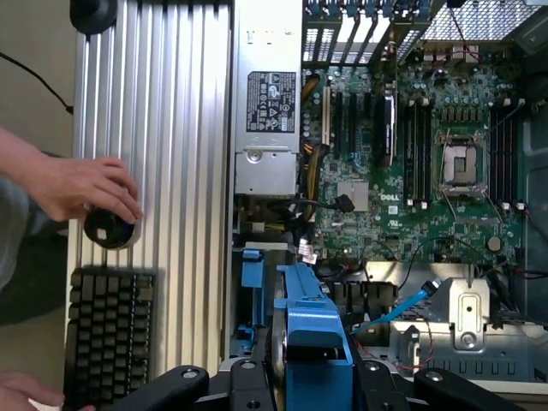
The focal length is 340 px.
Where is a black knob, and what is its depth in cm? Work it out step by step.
Pixel: (110, 229)
Edge pixels: (86, 218), (129, 241)
Apparent span = sqrt((129 - 86)^2 + (241 - 218)^2) = 49 px
Physical span ≈ 6.6 cm
Depth = focal length * physical span / apparent span = 340 * 6.6 / 49 = 45.8 cm
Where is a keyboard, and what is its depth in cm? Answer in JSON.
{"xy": [108, 330], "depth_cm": 48.6}
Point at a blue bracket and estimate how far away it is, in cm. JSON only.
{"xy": [312, 330], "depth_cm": 10.3}
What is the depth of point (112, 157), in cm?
50.4
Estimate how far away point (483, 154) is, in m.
0.489
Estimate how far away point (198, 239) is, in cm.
52.4
